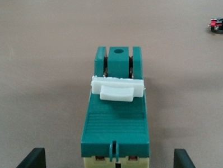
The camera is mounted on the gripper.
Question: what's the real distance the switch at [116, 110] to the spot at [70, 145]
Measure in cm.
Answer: I get 4.7 cm.

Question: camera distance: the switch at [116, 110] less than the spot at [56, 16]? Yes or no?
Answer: yes

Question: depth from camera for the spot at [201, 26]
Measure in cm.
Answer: Looks like 37.1 cm.

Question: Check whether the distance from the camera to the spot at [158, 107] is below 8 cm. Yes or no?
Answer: no

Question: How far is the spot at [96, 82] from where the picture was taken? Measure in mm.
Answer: Somewhere near 156 mm.

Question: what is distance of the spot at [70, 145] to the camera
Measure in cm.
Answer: 17.0 cm.

